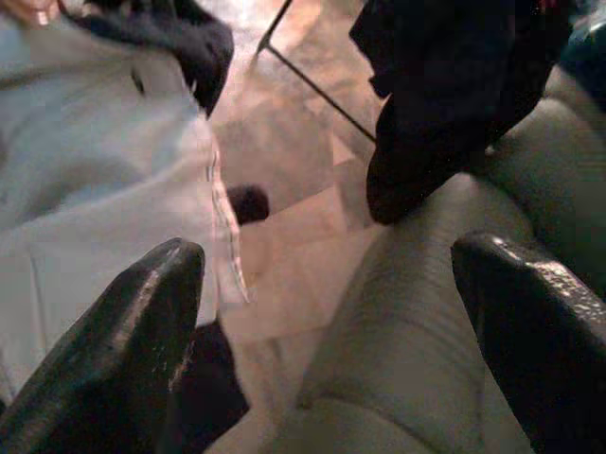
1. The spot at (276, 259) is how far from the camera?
37.1 inches.
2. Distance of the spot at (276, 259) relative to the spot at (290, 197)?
7.1 inches.
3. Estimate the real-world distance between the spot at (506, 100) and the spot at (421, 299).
12.4 inches.
